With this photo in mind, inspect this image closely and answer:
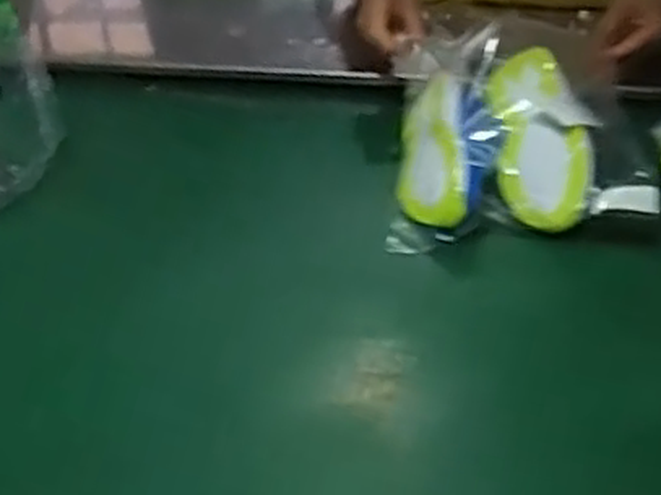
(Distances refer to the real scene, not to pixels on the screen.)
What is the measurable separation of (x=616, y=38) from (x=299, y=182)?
1.253ft

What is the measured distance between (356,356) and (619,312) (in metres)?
0.244

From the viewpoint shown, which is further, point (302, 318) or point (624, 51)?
point (624, 51)

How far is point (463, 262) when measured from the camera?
864mm

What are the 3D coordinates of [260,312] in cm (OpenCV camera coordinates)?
(-6.7, 6.3, 86.8)

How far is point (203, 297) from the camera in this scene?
0.858m

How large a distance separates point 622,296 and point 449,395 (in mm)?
184

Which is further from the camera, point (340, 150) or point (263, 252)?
point (340, 150)

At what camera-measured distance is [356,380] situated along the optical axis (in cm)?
87.4

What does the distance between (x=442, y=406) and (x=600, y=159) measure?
0.917 ft

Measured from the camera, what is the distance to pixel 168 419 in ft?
2.727

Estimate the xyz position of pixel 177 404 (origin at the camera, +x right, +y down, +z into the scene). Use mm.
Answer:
(-143, 148, 837)

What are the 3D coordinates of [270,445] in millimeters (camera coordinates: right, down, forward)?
(-58, 191, 861)

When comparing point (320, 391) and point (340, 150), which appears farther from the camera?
point (340, 150)

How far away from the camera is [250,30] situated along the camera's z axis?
1189 mm

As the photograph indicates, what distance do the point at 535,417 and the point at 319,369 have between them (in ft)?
0.691

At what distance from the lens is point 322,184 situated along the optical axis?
37.24 inches

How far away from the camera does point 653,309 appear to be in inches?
32.24

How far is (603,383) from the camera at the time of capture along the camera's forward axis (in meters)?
0.846

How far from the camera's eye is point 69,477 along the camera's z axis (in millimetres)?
795
